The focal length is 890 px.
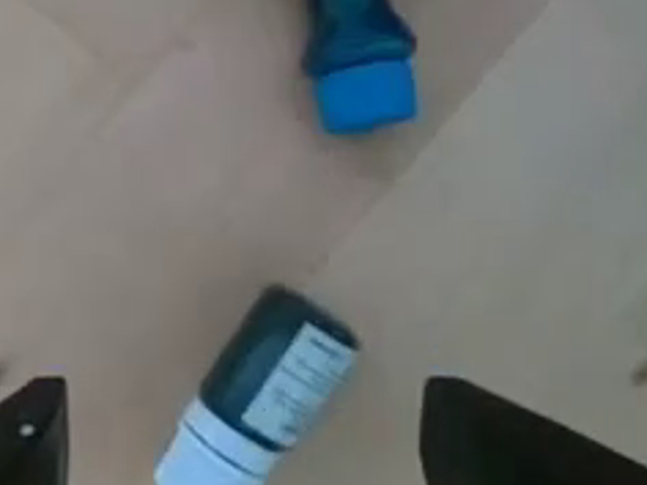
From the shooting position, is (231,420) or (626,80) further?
(626,80)

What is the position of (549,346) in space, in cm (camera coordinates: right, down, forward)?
(4.0, 1.9, 17.0)

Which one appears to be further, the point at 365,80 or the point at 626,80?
the point at 626,80

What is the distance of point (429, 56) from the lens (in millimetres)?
168

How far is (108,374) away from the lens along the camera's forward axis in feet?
0.531

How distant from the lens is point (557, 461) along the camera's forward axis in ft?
0.282

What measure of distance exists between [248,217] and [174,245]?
15mm

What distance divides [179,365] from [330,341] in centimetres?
3.0

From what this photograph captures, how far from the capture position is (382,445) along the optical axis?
0.547 ft

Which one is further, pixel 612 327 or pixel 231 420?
pixel 612 327

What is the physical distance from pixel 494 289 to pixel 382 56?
48mm

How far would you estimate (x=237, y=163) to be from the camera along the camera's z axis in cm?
16.5

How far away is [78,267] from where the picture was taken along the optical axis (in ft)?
0.529

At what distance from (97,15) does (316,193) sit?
2.08 inches

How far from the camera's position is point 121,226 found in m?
0.162

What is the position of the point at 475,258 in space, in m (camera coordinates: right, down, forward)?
(0.026, 0.003, 0.169)

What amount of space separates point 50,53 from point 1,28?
0.011m

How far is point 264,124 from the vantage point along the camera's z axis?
0.542 ft

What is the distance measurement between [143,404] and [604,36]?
107 mm

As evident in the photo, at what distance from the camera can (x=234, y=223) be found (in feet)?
0.540

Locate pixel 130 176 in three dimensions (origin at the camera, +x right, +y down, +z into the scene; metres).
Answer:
(-0.036, -0.012, 0.163)
